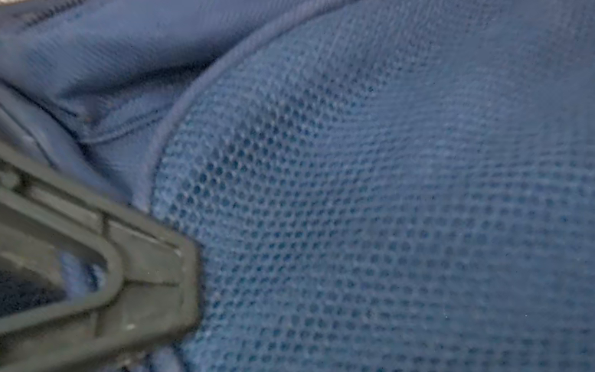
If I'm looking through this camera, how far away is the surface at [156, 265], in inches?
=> 3.2in.
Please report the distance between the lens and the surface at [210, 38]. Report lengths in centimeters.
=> Depth: 13.2cm.
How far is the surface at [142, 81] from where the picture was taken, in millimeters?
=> The depth is 129mm.
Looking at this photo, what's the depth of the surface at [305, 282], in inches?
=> 3.3in, roughly.
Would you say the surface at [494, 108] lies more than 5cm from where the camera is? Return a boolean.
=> true
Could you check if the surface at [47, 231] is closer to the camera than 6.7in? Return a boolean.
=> true
